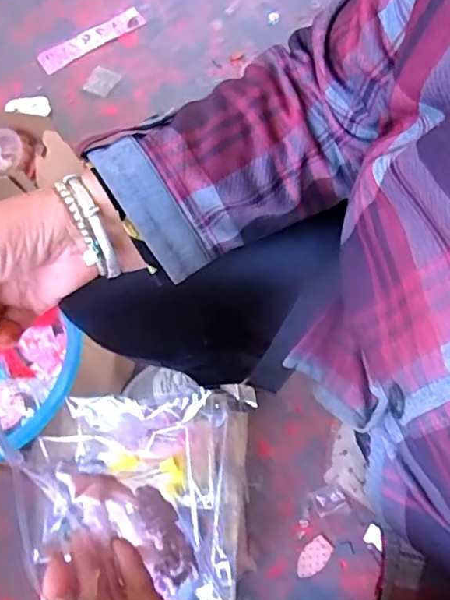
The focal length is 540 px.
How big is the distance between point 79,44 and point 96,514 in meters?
1.114

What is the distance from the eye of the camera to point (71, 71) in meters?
1.165

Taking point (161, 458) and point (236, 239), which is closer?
point (236, 239)

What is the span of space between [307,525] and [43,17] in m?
1.181

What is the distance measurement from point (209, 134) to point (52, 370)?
1.278 feet

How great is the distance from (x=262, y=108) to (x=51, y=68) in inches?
38.91

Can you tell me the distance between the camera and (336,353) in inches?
14.23

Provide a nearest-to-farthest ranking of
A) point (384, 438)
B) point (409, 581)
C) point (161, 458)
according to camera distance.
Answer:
point (384, 438)
point (409, 581)
point (161, 458)

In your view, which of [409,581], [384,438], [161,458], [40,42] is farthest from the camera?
[40,42]

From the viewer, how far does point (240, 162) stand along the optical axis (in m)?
0.337

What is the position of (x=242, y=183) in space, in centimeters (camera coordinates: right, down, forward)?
(1.3, -7.5, 34.0)

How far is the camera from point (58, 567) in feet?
1.035

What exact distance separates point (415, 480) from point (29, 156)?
0.776 meters

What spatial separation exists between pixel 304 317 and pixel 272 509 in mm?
422

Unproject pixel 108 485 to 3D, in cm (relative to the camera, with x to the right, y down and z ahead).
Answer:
(-7.3, 12.0, 37.6)

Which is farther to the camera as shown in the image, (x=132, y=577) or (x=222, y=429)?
(x=222, y=429)

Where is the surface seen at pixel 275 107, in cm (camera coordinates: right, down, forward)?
(3.4, -12.6, 34.2)

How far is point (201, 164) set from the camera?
0.332m

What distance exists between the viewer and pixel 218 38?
1.150 m

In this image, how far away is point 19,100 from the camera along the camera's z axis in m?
1.124

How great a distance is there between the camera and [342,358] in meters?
0.355

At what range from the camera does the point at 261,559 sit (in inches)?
28.35

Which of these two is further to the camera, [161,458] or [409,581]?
[161,458]
